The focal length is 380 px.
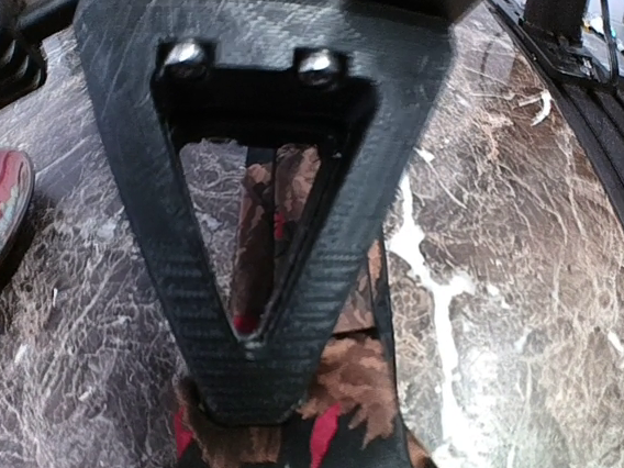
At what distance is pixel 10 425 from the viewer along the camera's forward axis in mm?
96

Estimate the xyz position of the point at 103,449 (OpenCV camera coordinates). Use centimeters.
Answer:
(-6.6, 7.0, 9.5)

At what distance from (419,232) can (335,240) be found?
96 millimetres

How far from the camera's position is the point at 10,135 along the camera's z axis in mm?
231

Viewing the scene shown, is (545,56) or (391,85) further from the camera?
(545,56)

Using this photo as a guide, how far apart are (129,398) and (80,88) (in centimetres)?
28.0

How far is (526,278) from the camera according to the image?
130 mm

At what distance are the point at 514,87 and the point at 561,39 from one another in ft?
0.38

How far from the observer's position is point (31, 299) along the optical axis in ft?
0.43

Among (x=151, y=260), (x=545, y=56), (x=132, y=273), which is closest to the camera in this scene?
(x=151, y=260)

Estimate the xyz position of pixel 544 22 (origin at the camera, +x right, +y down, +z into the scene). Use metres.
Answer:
(0.214, -0.191, 0.261)

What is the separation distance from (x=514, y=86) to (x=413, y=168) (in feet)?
0.43

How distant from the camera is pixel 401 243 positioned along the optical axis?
145mm

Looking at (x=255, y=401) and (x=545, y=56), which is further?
(x=545, y=56)

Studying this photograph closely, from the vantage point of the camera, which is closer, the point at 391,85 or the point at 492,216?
the point at 391,85

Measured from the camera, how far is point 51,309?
13.0 centimetres

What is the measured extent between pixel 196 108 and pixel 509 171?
0.16m

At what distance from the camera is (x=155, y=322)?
126 mm

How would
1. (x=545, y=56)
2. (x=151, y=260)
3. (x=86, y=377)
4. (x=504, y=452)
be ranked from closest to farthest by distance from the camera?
1. (x=151, y=260)
2. (x=504, y=452)
3. (x=86, y=377)
4. (x=545, y=56)

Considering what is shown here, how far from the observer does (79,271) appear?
0.466 ft

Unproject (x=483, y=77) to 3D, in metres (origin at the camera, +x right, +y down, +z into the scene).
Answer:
(0.124, -0.111, 0.236)

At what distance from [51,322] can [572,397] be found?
0.20 m

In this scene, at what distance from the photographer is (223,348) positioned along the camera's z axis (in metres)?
0.06
